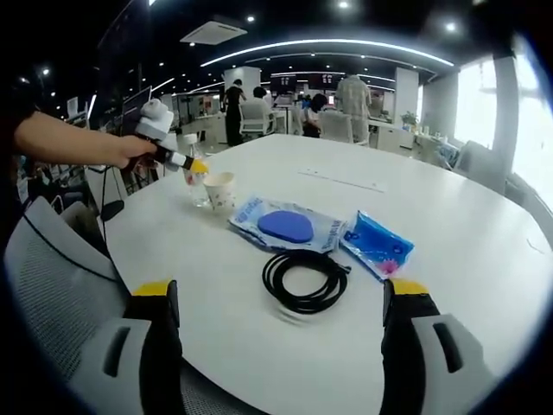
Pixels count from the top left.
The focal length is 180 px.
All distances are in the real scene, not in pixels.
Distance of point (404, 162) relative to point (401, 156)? 0.3 ft
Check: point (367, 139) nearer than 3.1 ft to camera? no
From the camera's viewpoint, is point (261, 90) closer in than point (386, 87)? yes
